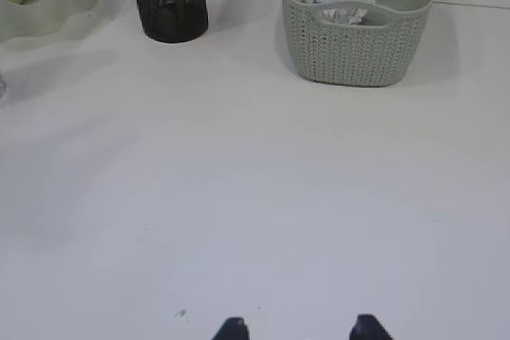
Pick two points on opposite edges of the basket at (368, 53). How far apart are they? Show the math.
True size ≈ 13.2 cm
Opposite edges: (288, 43), (417, 43)
Size in pixels = 417 - 288 = 129 px
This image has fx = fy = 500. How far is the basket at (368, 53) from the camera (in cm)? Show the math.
Depth = focal length × true size / size in pixels = 500 × 13.2 / 129 = 51.2 cm
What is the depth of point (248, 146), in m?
0.483
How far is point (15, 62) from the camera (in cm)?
56.4
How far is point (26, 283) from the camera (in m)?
0.383
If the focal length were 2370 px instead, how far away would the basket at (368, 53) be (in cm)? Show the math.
Depth = focal length × true size / size in pixels = 2370 × 13.2 / 129 = 242.5 cm
